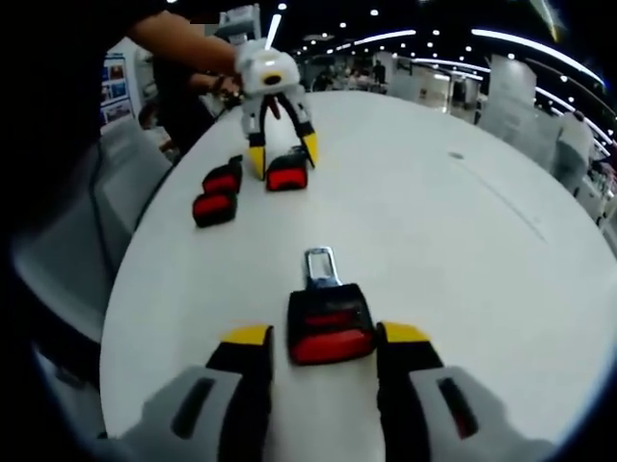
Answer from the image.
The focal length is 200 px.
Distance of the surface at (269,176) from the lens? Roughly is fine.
About 24 centimeters
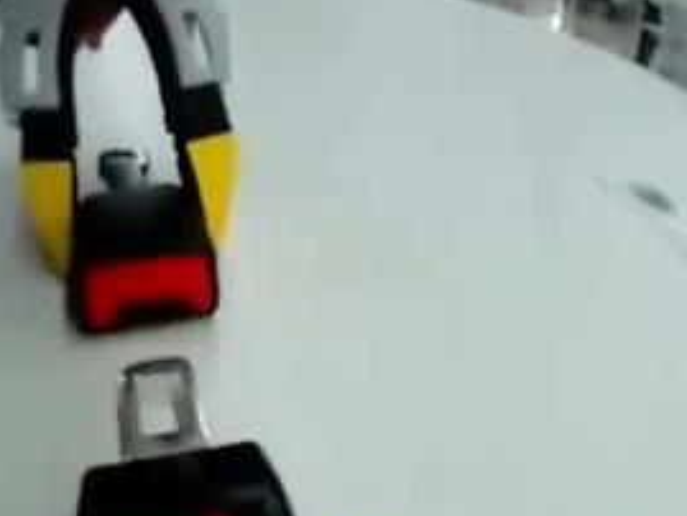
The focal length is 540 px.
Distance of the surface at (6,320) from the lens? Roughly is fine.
About 18 centimeters
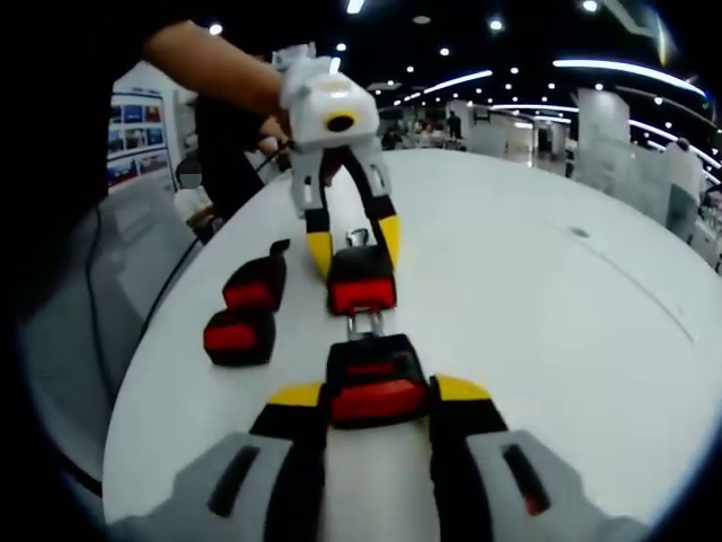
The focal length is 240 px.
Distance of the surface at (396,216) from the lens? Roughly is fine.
About 21 centimeters
